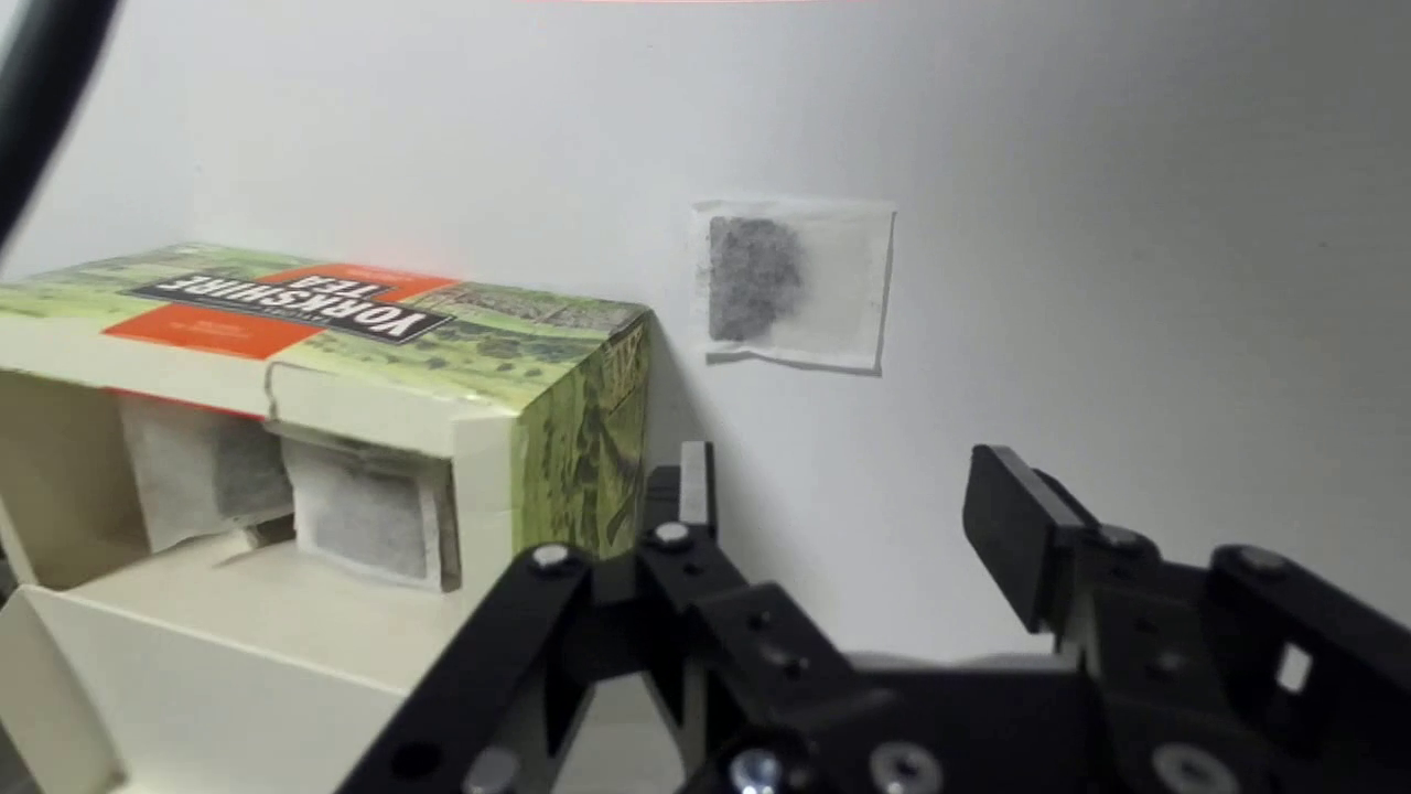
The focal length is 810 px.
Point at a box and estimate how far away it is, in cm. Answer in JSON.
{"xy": [477, 378], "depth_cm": 25.4}
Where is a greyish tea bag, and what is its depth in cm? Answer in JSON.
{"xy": [207, 467], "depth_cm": 34.7}
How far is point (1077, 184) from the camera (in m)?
0.284
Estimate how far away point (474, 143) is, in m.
0.334
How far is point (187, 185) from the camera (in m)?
0.378
